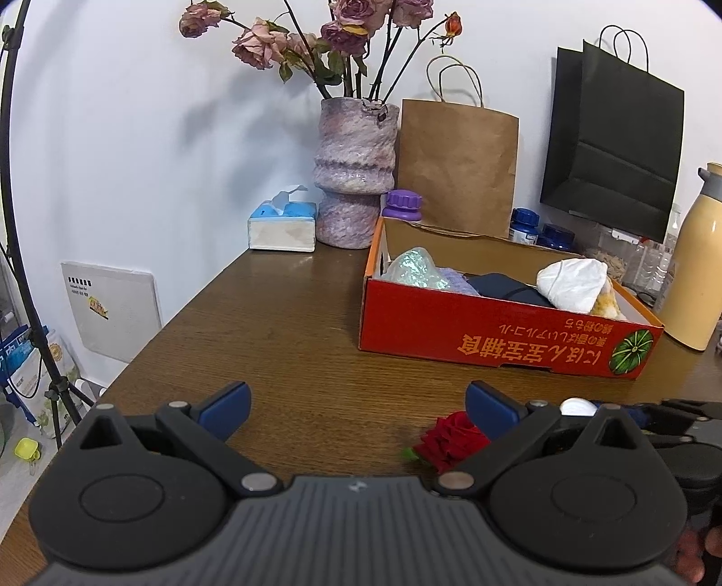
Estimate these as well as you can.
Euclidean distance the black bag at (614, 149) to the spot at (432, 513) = 62.6 centimeters
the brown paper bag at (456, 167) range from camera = 49.8 centimeters
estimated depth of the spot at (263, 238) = 48.8 centimeters
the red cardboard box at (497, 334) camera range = 26.9 centimeters
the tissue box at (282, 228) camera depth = 48.4 centimeters
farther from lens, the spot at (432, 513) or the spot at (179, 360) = the spot at (179, 360)
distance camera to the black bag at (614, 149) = 40.6 centimeters
